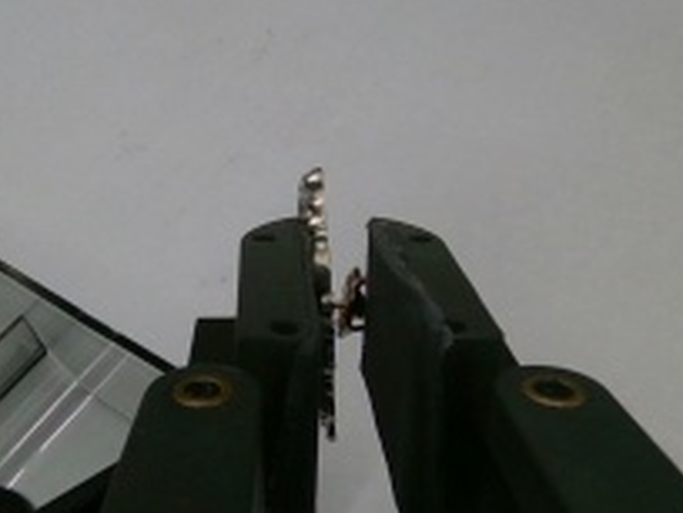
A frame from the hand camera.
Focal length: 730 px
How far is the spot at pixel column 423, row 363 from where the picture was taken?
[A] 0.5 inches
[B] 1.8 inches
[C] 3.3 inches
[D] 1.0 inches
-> [C] 3.3 inches
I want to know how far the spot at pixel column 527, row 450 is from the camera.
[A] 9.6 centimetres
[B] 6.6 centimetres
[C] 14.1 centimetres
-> [B] 6.6 centimetres
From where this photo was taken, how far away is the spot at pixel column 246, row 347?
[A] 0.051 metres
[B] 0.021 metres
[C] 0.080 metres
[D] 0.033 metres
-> [C] 0.080 metres
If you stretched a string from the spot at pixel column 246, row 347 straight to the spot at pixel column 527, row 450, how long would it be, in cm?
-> 3.1 centimetres.
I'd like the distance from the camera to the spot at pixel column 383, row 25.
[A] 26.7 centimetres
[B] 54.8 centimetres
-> [A] 26.7 centimetres
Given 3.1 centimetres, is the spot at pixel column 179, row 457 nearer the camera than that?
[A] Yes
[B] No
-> [B] No
